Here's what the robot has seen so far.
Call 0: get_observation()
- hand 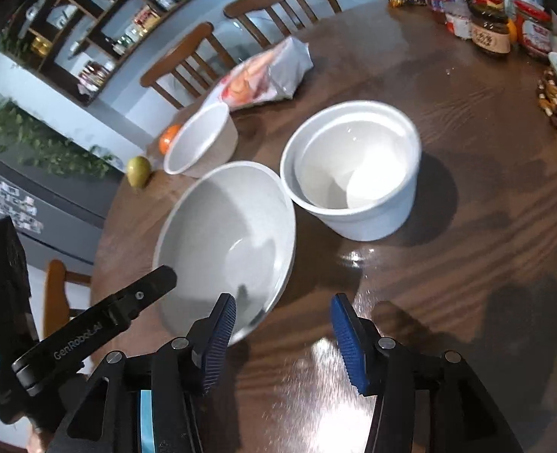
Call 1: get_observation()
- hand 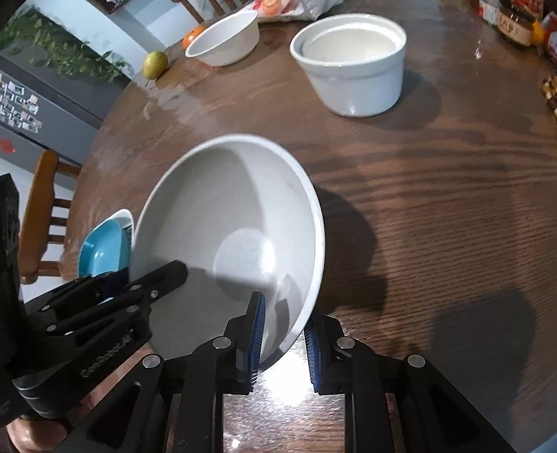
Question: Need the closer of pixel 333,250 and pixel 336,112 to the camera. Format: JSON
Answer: {"answer": "pixel 333,250"}

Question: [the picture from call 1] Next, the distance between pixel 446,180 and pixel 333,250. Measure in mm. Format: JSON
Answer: {"answer_mm": 96}

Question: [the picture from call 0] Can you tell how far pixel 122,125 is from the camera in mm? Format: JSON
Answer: {"answer_mm": 1087}

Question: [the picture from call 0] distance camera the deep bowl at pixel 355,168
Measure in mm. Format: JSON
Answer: {"answer_mm": 176}

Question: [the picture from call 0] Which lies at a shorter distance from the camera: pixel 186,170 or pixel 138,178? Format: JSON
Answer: {"answer": "pixel 186,170"}

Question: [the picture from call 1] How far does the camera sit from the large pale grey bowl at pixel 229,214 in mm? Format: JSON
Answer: {"answer_mm": 170}

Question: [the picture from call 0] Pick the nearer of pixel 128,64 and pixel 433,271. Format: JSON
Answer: {"answer": "pixel 433,271"}

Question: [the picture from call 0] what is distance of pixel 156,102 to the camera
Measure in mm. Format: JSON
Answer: {"answer_mm": 1132}

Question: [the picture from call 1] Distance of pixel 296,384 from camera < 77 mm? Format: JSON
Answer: {"answer": false}

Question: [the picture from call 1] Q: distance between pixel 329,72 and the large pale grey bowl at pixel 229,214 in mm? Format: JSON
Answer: {"answer_mm": 122}

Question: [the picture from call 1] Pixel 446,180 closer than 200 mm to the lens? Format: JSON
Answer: {"answer": true}

